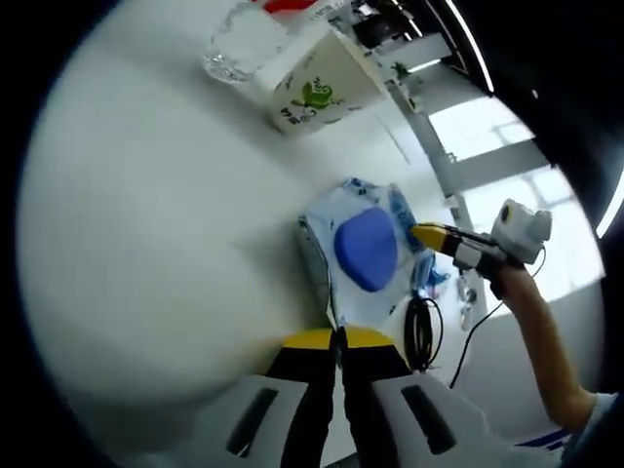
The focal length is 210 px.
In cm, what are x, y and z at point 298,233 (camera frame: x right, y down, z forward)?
(-2.2, -0.4, 13.7)

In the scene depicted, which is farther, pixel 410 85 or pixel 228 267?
pixel 410 85

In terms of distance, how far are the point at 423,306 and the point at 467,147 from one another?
3.491 meters

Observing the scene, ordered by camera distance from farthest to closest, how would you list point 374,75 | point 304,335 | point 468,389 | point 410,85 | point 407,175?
point 410,85 → point 468,389 → point 407,175 → point 374,75 → point 304,335

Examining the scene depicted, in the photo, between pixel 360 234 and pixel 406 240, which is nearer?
pixel 360 234

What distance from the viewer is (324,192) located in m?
0.170

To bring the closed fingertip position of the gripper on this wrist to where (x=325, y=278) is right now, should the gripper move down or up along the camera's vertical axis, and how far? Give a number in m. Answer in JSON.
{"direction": "up", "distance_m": 0.026}

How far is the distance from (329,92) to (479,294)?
2446mm

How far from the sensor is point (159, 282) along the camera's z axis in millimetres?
63

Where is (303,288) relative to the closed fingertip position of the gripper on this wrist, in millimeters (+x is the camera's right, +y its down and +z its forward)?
(-16, -19, 4)

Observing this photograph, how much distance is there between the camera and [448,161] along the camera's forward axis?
211.2 centimetres

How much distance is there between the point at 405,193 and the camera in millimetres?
380

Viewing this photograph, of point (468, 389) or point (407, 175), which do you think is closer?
point (407, 175)

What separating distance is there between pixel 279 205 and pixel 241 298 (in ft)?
0.209

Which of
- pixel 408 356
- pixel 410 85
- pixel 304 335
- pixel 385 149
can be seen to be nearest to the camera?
pixel 304 335

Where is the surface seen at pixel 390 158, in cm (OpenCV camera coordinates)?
(11.3, -15.7, 37.1)

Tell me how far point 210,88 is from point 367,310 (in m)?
0.216

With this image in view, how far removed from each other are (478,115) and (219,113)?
4396 mm

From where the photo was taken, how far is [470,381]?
1372 mm

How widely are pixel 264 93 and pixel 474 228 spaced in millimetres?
2732

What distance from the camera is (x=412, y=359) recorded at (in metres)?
0.223

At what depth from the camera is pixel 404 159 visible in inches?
19.08

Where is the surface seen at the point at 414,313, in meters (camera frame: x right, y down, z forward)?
(0.114, 0.103, 0.257)

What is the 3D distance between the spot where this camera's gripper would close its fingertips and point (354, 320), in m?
0.038

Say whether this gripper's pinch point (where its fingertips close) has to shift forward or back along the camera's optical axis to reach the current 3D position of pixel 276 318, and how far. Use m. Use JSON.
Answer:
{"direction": "back", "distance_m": 0.018}

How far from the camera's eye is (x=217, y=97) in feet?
0.335

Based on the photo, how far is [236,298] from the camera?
9.1 centimetres
